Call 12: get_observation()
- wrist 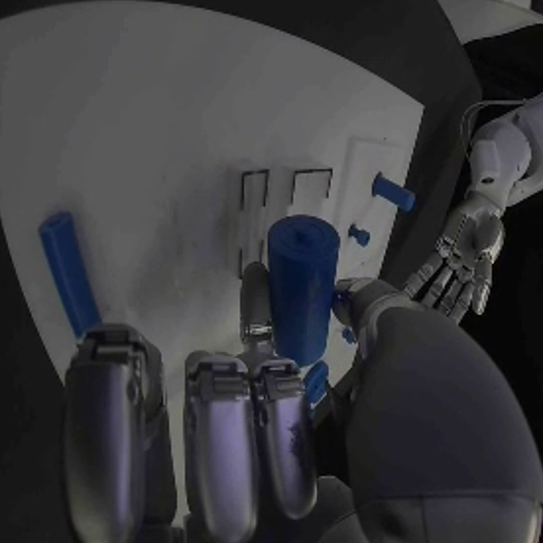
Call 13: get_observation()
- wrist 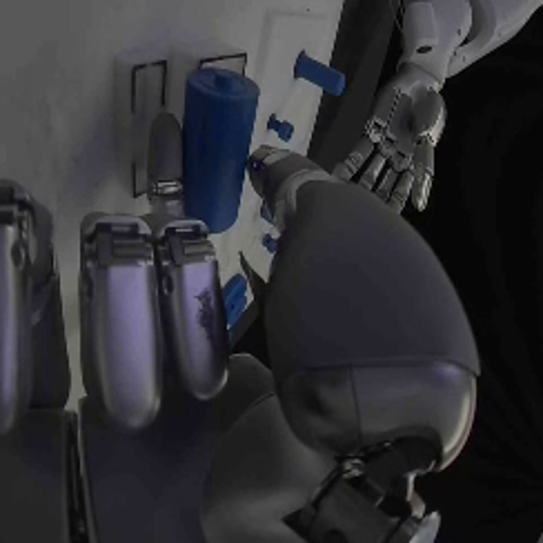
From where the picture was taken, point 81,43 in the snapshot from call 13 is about 87 mm away.
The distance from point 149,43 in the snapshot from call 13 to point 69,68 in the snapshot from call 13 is 42 mm.
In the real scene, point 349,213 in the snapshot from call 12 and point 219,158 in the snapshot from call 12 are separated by 146 mm, point to point.
